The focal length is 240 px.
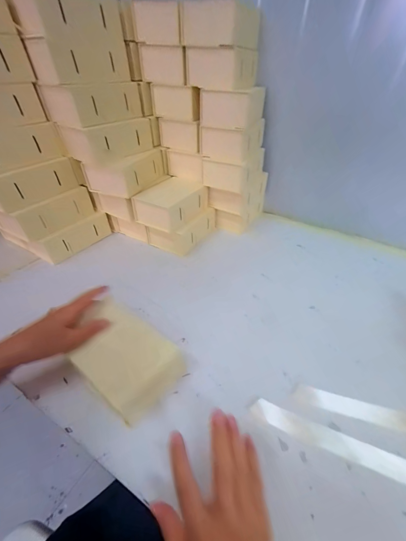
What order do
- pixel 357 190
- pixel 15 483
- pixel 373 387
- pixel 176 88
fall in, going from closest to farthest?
pixel 373 387 → pixel 176 88 → pixel 357 190 → pixel 15 483

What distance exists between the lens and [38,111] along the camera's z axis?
0.484 m

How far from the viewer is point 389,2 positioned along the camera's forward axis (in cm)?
42.8

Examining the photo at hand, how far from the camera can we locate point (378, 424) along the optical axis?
0.286 m

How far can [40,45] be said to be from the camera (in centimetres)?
42.4

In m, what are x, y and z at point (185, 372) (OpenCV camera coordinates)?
(-0.024, 0.152, 0.348)

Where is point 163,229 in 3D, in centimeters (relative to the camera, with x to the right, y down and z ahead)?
(-8.6, -8.8, 54.7)

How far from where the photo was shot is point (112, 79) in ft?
1.650

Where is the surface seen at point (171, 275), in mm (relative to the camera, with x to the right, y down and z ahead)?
(-67, 14, 533)

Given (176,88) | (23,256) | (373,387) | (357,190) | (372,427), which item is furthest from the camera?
(357,190)

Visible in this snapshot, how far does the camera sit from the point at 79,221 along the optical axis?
558mm

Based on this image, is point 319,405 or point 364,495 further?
point 319,405

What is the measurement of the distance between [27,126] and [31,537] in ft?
2.488

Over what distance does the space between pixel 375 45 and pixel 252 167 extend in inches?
12.00

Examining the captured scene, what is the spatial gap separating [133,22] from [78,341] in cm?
59.1

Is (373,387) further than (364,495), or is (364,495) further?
(373,387)

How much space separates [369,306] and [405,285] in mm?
126

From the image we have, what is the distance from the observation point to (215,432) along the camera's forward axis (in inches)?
8.02

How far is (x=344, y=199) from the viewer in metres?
0.669

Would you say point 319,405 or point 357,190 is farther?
point 357,190

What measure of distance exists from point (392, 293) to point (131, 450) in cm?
54.8

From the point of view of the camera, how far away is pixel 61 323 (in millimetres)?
311

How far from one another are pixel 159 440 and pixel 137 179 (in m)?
0.476
